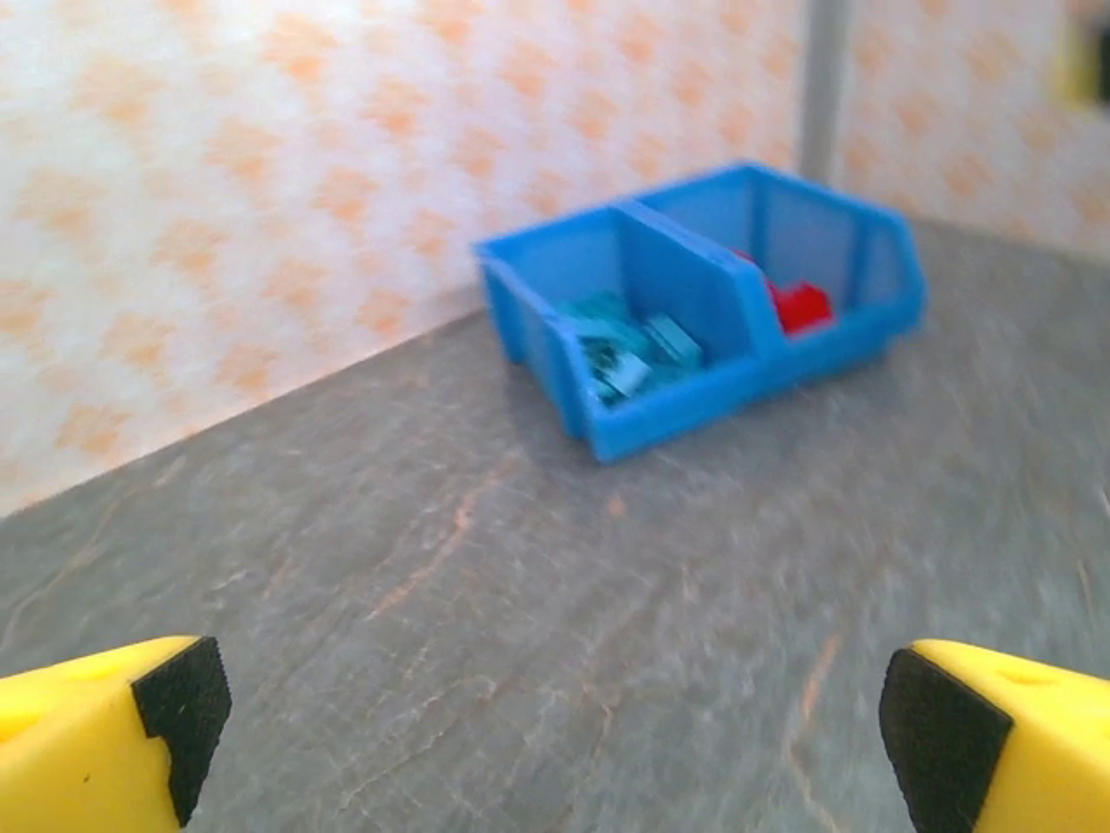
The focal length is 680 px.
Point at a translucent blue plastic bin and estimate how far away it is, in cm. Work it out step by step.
Position in the image: (656, 247)
Opposite edges: (514, 361), (910, 241)
Size in pixels = √((910 - 514)² + (361 - 241)²) = 414 px
Real size ≈ 35.0 cm
Distance = focal length × real size / size in pixels = 680 × 35.0 / 414 = 57.5 cm
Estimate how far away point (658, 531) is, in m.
0.47
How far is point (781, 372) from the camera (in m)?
0.52
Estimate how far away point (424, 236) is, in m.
0.70
